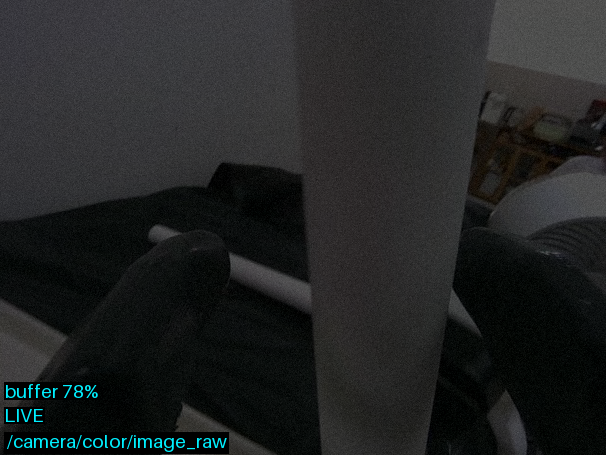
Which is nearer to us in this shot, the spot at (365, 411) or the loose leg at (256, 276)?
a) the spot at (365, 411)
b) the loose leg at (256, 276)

a) the spot at (365, 411)

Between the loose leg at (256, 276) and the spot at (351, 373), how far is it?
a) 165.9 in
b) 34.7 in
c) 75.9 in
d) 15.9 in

d) 15.9 in

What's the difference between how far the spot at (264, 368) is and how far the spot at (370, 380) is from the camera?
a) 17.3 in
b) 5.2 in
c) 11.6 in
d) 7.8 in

c) 11.6 in

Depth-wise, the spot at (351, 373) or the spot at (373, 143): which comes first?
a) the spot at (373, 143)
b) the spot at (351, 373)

a) the spot at (373, 143)

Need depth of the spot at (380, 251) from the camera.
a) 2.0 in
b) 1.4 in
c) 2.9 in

c) 2.9 in

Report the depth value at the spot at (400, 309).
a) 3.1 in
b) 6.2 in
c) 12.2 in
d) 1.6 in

a) 3.1 in

